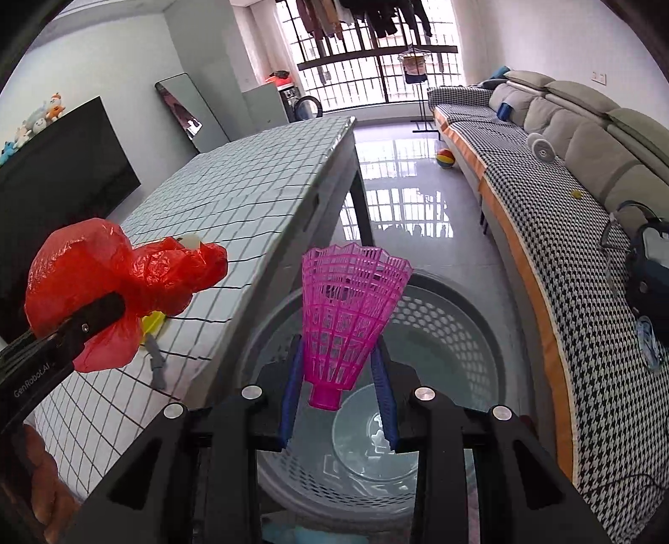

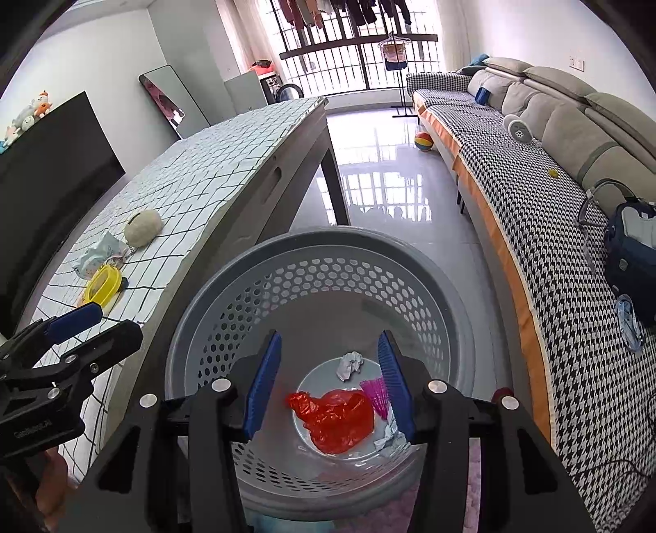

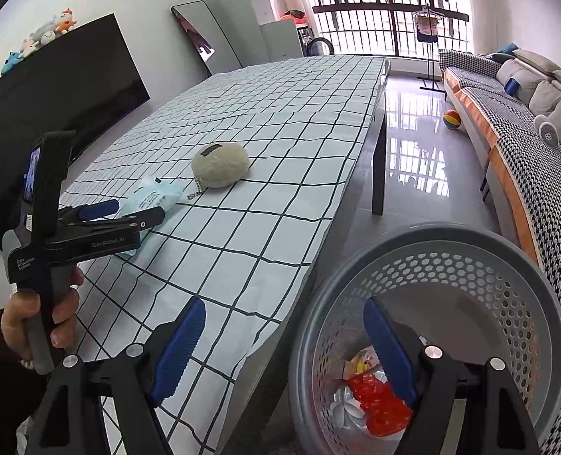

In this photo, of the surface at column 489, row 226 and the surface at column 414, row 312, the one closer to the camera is the surface at column 414, row 312.
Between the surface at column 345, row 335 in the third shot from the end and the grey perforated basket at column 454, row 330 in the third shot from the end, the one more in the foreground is the surface at column 345, row 335 in the third shot from the end.
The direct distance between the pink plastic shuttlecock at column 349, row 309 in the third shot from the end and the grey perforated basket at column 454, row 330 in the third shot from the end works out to 21.1 centimeters.
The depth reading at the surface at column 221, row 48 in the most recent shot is 182.5 centimeters.
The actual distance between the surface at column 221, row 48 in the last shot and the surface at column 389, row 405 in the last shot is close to 261.3 centimeters.
